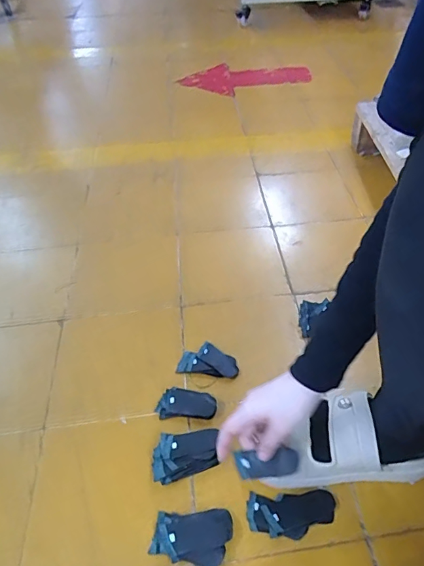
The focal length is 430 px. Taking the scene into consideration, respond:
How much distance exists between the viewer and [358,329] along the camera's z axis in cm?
45.0

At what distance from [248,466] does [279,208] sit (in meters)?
0.595

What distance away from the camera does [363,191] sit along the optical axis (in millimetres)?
948

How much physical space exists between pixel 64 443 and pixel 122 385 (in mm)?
107

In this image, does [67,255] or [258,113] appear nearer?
[67,255]

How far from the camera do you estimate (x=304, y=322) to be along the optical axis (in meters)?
0.690

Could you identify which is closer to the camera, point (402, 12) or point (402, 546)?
point (402, 546)

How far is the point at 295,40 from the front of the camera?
62.44 inches

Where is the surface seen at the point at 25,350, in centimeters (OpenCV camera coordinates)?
(-29.2, 10.8, 71.1)

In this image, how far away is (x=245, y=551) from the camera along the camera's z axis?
1.597 ft

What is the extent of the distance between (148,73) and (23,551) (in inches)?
54.27

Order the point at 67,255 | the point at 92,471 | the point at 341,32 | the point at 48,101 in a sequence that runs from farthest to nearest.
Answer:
the point at 341,32 → the point at 48,101 → the point at 67,255 → the point at 92,471

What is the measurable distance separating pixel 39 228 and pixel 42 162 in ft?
0.778

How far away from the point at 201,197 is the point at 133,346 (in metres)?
0.396

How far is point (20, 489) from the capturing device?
56.7cm

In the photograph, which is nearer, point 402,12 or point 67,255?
point 67,255

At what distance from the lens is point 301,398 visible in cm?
45.1

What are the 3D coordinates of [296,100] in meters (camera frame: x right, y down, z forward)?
(0.258, -0.547, 1.304)

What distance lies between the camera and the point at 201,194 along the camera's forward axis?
3.156 ft

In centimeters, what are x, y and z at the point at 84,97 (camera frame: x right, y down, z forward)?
(-39.6, -57.9, 142.2)

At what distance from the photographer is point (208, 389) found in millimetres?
639

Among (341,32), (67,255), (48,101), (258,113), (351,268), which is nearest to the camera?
(351,268)

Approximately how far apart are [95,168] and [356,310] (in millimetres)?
813
